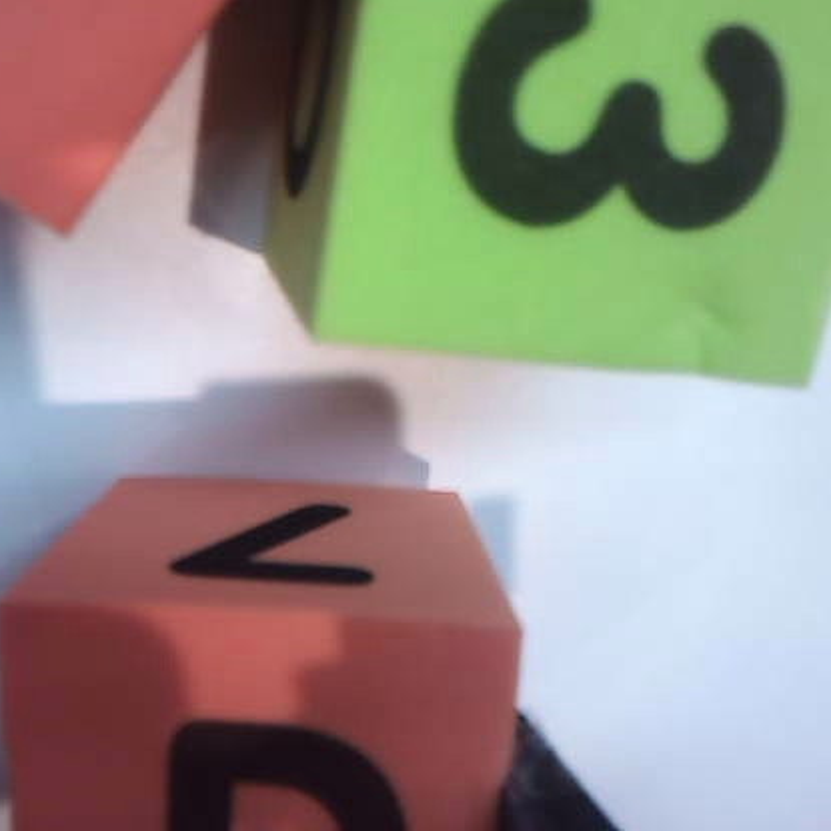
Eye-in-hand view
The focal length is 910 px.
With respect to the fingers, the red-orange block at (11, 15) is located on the left.
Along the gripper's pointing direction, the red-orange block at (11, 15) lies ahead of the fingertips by 0.5 inches.
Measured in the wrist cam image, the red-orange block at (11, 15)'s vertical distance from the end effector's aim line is 2.7 inches up.
